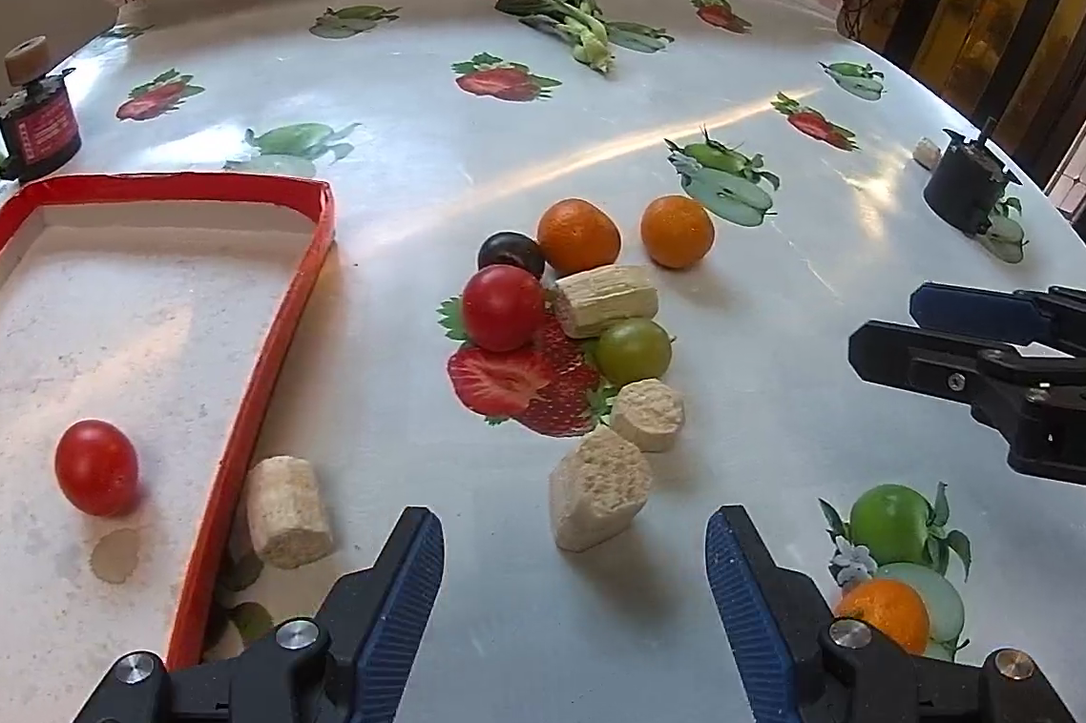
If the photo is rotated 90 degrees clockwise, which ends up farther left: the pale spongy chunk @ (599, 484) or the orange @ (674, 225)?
The pale spongy chunk

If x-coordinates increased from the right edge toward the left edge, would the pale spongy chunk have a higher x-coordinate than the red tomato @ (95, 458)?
No

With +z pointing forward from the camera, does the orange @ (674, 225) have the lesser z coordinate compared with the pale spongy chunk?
No

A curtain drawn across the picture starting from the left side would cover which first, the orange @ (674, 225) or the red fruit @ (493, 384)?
The red fruit

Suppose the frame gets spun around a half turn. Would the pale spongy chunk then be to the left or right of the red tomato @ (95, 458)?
Left

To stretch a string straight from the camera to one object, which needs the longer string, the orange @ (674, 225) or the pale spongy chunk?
The orange

